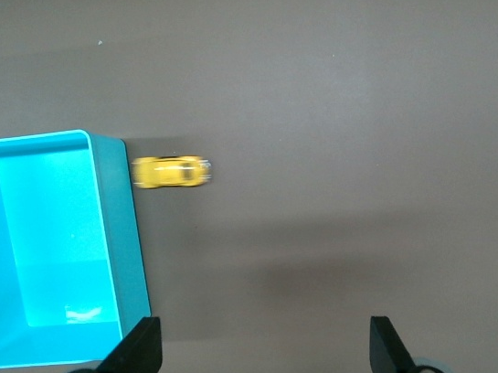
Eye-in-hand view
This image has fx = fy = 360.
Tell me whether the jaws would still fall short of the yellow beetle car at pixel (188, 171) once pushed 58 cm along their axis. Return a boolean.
false
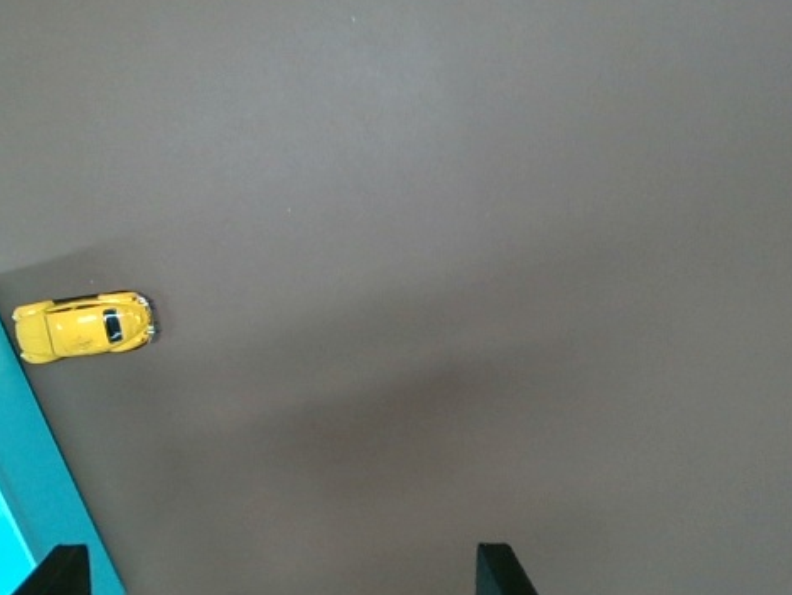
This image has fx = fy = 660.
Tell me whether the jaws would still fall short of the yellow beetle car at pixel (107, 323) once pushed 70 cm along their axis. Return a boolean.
false
